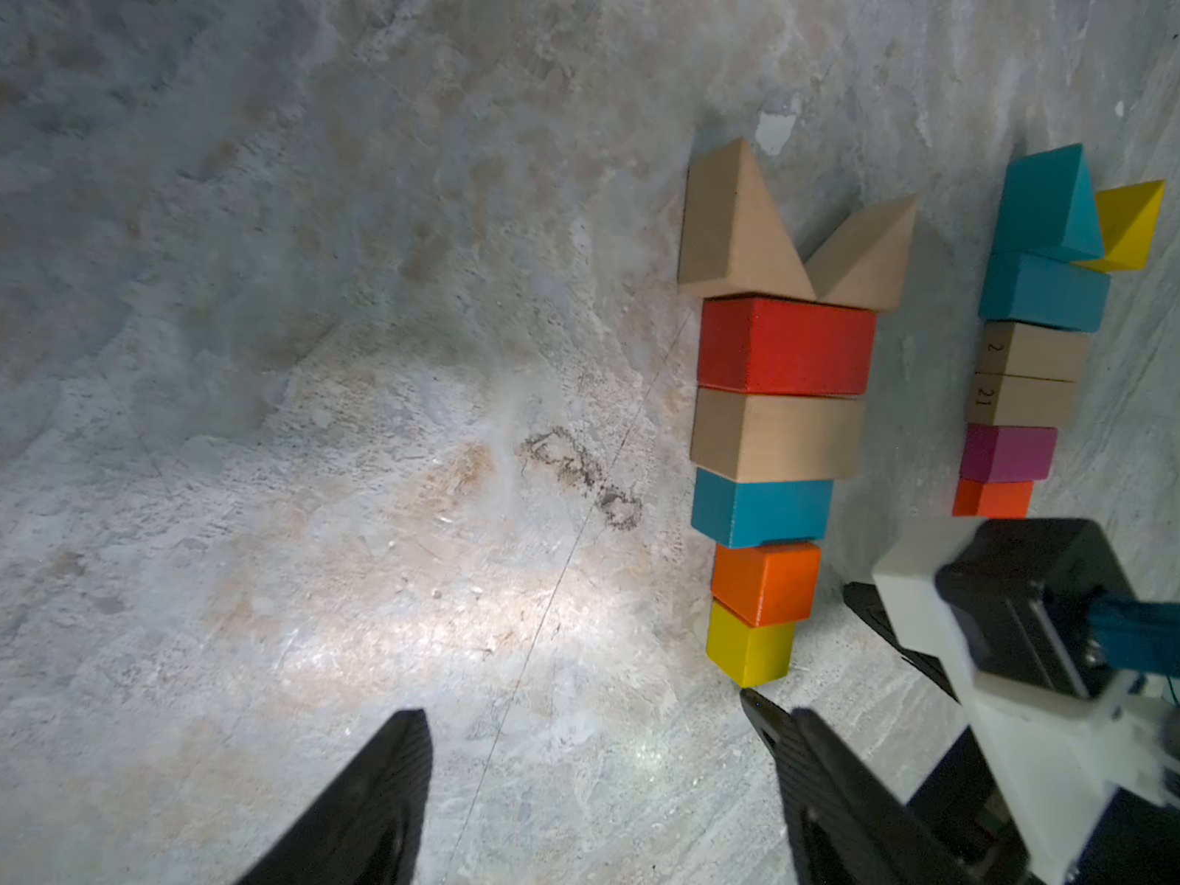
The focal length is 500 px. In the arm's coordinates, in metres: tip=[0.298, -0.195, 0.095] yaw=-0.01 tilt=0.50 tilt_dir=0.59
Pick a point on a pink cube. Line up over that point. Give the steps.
Pink cube: at (1004, 453)
Where the gripper would land: (498, 560)
Offset right in the image ≈ 0.269 m
Offset up in the image ≈ 0.016 m
Image right, in the arm's axes = (cos(yaw), sin(yaw)) = (cos(-0.01), sin(-0.01)) = (1.000, -0.010)
Image up, in the arm's axes = (-sin(yaw), cos(yaw)) = (0.010, 1.000)
Move = offset right × image right + offset up × image up = 0.269 × (1.000, -0.010) + 0.016 × (0.010, 1.000) = (0.269, 0.013) m
Goal = tip + move = (0.298, -0.195) + (0.269, 0.013) = (0.567, -0.182) m
Length of the move = √(0.269² + 0.013²) = 0.269 m
Lined up to begin with (within 0.02 m)? 0.269 ≥ 0.02, so no
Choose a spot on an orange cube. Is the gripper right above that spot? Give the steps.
Orange cube: at (764, 579)
Where the gripper would land: (498, 560)
Offset right in the image ≈ 0.095 m
Offset up in the image ≈ -0.013 m
Image right, in the arm's axes = (cos(yaw), sin(yaw)) = (cos(-0.01), sin(-0.01)) = (1.000, -0.010)
Image up, in the arm's axes = (-sin(yaw), cos(yaw)) = (0.010, 1.000)
Move = offset right × image right + offset up × image up = 0.095 × (1.000, -0.010) + (-0.013) × (0.010, 1.000) = (0.095, -0.014) m
Goal = tip + move = (0.298, -0.195) + (0.095, -0.014) = (0.393, -0.209) m
Length of the move = √(0.095² + (-0.014)²) = 0.096 m
Lined up (within 0.02 m)? 0.096 ≥ 0.02, so no
